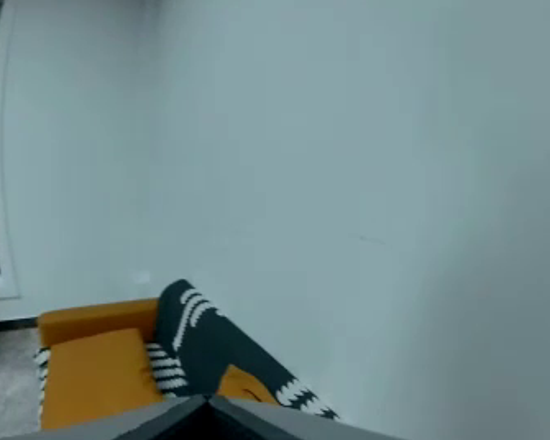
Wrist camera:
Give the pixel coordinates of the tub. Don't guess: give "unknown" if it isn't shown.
unknown
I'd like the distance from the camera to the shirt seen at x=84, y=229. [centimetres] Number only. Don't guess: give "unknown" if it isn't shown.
unknown
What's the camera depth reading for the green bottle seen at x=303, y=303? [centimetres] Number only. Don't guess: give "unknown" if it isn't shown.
unknown
